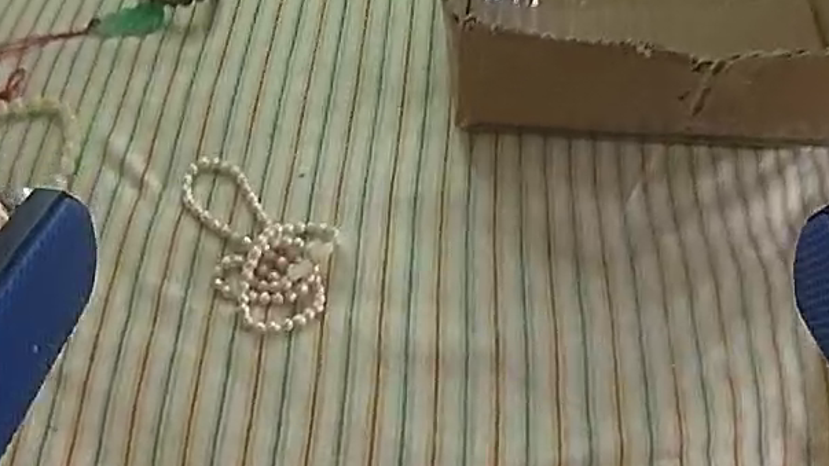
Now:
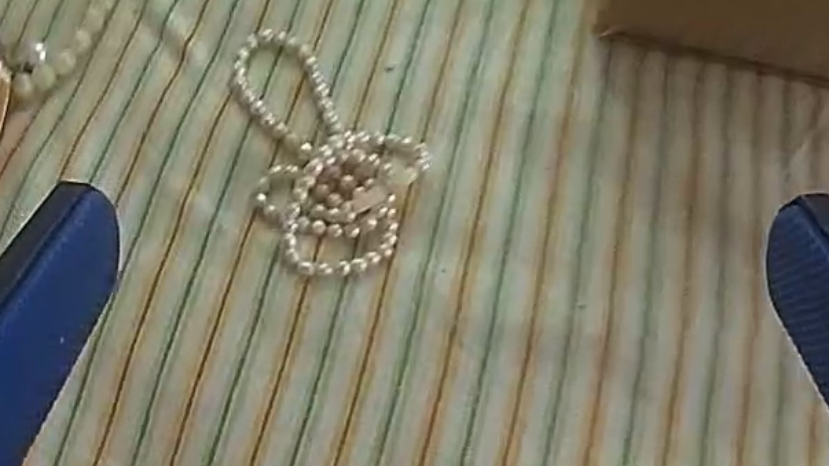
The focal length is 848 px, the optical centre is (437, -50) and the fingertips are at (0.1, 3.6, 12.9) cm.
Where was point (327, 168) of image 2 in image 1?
[264, 253]
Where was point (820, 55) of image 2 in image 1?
[636, 117]
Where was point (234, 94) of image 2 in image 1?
[186, 208]
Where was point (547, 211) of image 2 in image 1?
[438, 262]
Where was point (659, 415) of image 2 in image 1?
[549, 401]
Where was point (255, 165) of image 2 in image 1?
[210, 259]
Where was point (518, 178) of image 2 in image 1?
[412, 241]
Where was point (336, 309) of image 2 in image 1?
[287, 356]
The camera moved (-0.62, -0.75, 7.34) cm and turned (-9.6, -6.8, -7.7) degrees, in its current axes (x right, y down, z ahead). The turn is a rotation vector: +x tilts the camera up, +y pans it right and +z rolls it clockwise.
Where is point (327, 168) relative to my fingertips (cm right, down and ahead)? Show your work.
In image 1: (264, 253)
Lens distortion: too large to triangulate
Depth by eye ≈ 21.7 cm
Right of the camera = (x - centre x) * depth / focal length = (327 - 437) * 21.7 / 848 = -2.8 cm
Down from the camera = (y - centre y) * depth / focal length = (168 - (-50)) * 21.7 / 848 = 5.6 cm
Offset = (right, down, depth) - fingertips = (-2.8, 5.6, 21.7) - (0.1, 3.6, 12.9) = (-2.9, 2.0, 8.8) cm
Between the fingers? no
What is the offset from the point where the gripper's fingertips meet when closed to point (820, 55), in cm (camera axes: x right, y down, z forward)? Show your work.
In image 1: (636, 117)
Lens distortion: too large to triangulate
Depth by eye ≈ 21.3 cm
Right of the camera ≈ 10.4 cm
Down from the camera ≈ 2.9 cm
Offset = (right, down, depth) - fingertips = (10.4, 2.9, 21.3) - (0.1, 3.6, 12.9) = (10.3, -0.7, 8.4) cm
Between the fingers? no
